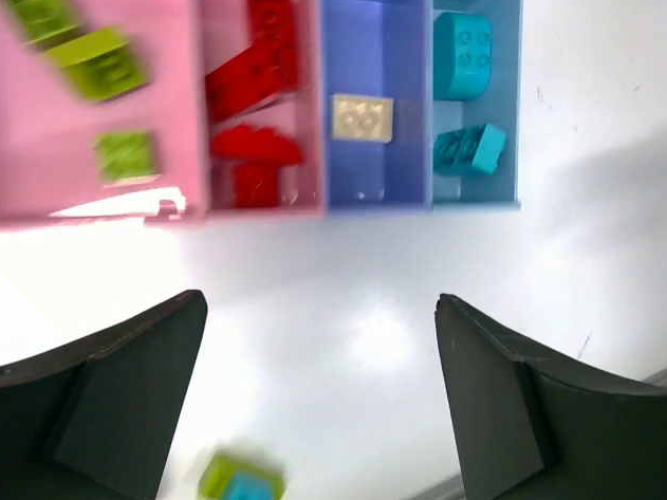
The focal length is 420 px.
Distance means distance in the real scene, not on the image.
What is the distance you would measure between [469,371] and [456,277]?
0.931ft

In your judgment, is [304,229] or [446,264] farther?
[446,264]

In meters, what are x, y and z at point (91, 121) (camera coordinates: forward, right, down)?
(0.281, -0.165, -0.088)

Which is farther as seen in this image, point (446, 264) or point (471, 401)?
point (446, 264)

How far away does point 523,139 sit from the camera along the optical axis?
0.39m

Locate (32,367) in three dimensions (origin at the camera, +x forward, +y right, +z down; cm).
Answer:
(7.9, -5.9, 2.3)

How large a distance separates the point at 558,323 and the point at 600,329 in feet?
0.20

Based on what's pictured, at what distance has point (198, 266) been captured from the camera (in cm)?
31.5

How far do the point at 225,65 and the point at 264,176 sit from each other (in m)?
0.08

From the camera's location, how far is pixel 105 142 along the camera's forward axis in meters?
0.27

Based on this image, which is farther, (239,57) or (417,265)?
(417,265)

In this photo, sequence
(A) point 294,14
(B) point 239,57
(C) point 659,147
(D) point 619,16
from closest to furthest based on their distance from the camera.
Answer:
(B) point 239,57, (A) point 294,14, (D) point 619,16, (C) point 659,147

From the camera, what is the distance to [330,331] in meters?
0.35

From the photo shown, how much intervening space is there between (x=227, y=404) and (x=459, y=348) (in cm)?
26.6

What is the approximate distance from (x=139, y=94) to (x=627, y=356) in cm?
54.5

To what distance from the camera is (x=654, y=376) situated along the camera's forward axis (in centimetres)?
47.6

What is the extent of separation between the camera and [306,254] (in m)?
0.34

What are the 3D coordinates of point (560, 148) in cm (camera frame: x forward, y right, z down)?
(40.0, 22.0, -9.8)

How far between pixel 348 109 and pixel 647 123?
1.109 ft

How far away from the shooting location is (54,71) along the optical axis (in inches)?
10.72

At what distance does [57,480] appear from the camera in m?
0.07

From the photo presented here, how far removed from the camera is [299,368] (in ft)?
1.14

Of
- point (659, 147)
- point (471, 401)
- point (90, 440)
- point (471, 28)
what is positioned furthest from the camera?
point (659, 147)
